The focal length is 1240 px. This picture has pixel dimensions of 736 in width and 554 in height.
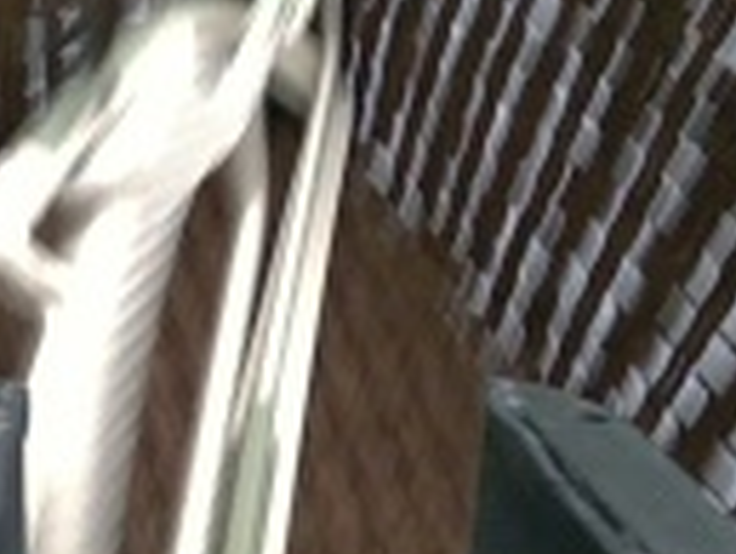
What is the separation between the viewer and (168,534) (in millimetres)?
265

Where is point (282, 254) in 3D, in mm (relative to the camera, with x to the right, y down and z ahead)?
(-23, -6, 325)

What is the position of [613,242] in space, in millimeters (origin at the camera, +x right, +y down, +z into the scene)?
(50, -6, 281)

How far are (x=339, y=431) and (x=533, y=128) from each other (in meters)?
0.081

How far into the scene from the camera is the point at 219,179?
0.346 metres

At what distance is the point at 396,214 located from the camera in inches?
13.78

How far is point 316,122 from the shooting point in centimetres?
35.5

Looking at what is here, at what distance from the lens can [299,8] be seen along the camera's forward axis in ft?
1.160

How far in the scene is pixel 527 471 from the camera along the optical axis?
0.096 metres

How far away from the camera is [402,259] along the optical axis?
341 mm

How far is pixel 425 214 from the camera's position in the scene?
1.116 feet

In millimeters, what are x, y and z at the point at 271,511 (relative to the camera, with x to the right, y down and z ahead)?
(-22, 52, 275)

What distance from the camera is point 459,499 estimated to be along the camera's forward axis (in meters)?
0.289
